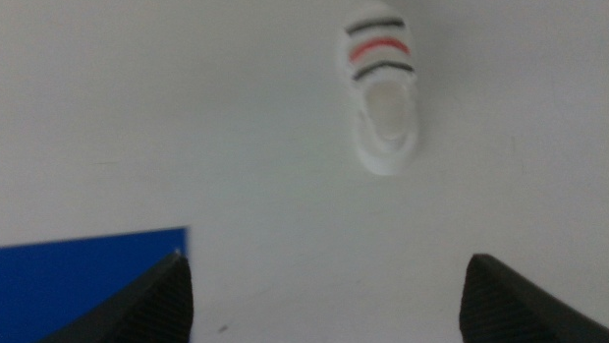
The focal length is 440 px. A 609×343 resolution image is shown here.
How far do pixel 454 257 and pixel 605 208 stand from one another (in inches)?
4.30

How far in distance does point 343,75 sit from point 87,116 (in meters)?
0.21

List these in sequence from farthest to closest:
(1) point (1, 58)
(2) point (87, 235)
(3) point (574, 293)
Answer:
1. (1) point (1, 58)
2. (2) point (87, 235)
3. (3) point (574, 293)

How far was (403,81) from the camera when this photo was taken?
0.33 metres

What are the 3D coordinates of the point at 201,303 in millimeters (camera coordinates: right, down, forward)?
(-76, 98, 328)

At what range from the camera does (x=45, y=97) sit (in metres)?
0.38

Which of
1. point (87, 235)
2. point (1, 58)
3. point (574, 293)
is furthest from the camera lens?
point (1, 58)

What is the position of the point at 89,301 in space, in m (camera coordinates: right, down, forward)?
(-0.164, 0.099, 0.336)

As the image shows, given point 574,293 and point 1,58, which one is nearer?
point 574,293

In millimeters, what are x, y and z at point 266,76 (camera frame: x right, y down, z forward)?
(-31, -77, 359)

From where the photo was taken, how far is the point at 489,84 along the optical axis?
0.34m

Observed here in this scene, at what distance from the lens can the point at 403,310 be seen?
31.5 cm

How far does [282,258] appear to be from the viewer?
1.080ft

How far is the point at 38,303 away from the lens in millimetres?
340

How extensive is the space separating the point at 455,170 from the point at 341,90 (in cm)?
10.5

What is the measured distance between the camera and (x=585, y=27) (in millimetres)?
340

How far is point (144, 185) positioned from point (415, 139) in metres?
0.21

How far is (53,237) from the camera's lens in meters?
0.35

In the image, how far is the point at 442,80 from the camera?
1.124 ft

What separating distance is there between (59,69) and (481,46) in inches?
13.70

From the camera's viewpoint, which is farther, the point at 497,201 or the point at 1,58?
the point at 1,58

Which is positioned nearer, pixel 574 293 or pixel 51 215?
pixel 574 293
